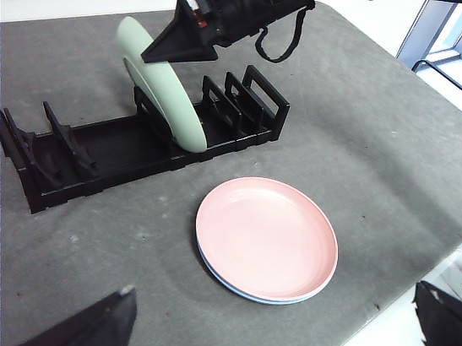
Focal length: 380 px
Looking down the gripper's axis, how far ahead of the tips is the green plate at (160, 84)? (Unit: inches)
Still 14.7 inches.

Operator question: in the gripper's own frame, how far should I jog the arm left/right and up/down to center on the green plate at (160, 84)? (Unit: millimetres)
Move the gripper 139 millimetres to the left and 43 millimetres up.

